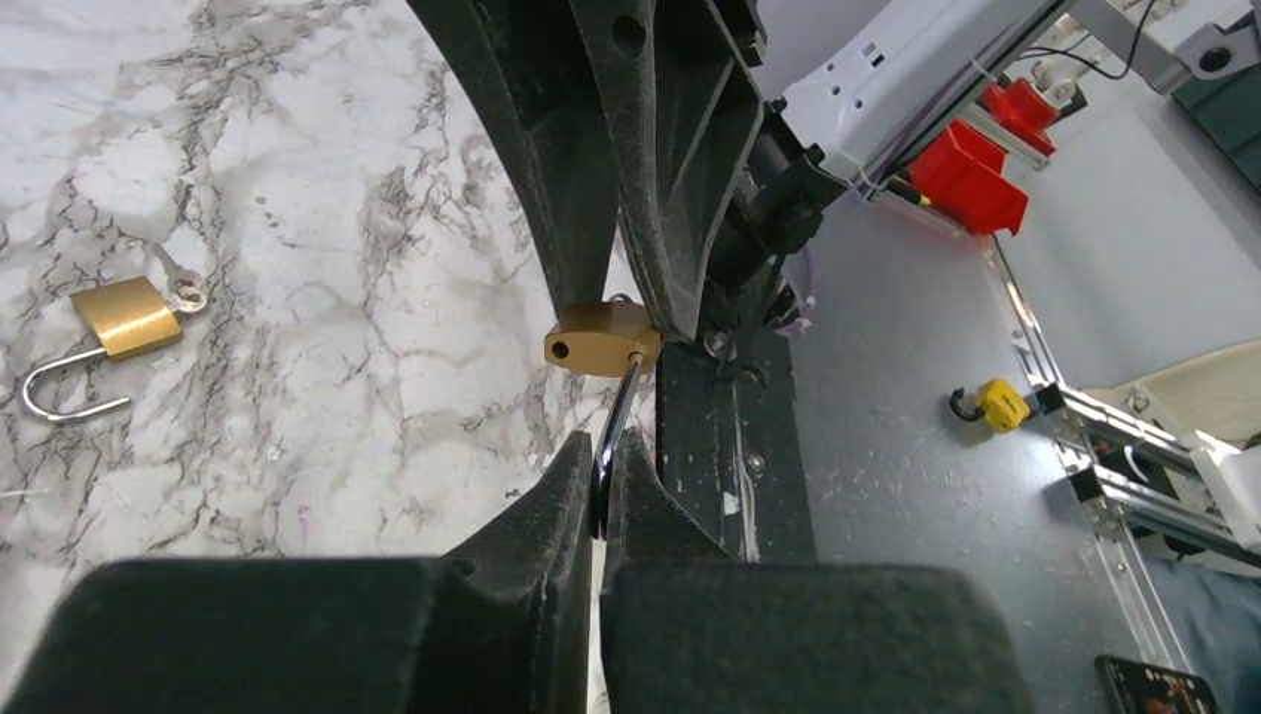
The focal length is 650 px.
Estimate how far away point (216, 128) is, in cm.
39.3
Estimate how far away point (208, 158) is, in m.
0.38
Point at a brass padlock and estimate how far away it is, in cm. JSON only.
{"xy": [601, 333], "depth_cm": 17.0}
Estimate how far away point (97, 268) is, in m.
0.32
